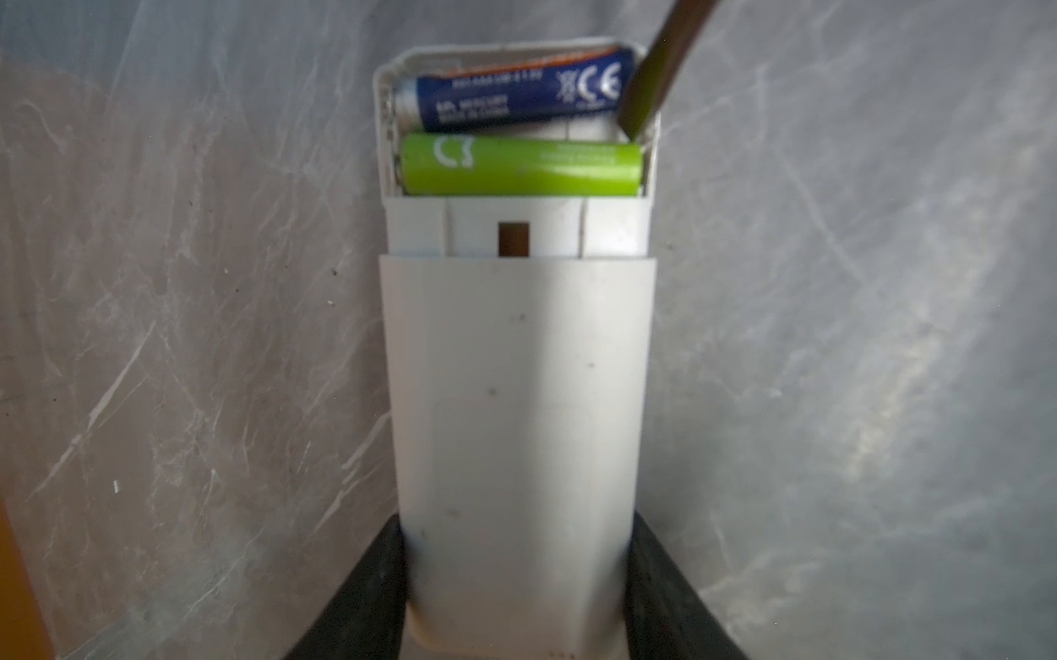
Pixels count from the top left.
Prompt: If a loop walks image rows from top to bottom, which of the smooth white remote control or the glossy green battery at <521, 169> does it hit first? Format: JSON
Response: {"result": "the glossy green battery"}

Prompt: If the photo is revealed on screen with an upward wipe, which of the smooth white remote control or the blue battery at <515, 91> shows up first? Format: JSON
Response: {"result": "the smooth white remote control"}

